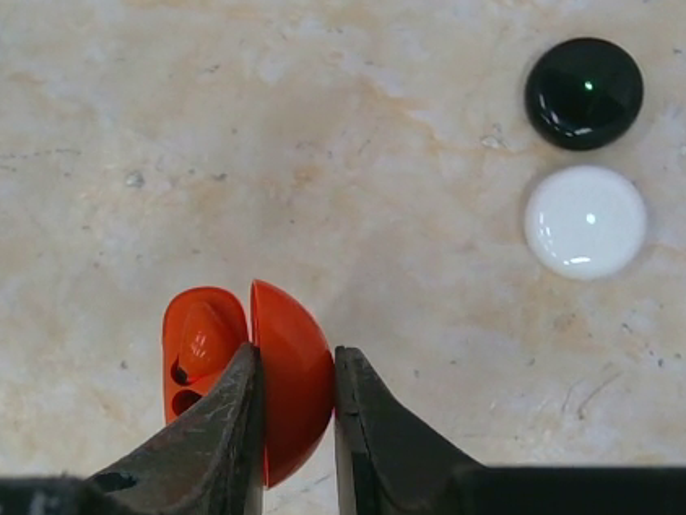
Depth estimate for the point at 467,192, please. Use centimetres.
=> around 29.2 centimetres
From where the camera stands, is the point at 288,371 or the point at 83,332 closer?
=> the point at 288,371
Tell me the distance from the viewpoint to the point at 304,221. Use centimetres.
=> around 29.9 centimetres
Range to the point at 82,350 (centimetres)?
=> around 30.4 centimetres
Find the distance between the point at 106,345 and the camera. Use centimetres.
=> around 30.3 centimetres
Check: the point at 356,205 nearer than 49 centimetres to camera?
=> yep
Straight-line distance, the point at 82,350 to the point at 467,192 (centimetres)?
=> around 19.8 centimetres
